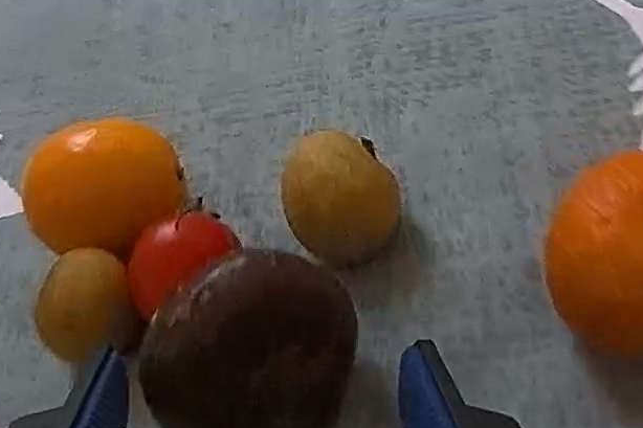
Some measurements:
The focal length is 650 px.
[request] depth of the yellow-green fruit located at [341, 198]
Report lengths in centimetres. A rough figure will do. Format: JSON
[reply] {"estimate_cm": 13}
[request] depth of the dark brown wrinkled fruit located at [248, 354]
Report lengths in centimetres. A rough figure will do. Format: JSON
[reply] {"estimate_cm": 11}
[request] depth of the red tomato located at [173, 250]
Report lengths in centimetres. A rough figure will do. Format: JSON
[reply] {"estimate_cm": 14}
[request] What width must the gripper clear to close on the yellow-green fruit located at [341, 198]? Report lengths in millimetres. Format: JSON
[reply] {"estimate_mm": 24}
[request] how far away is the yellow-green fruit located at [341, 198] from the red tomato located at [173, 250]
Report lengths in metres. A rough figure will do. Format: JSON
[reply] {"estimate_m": 0.04}
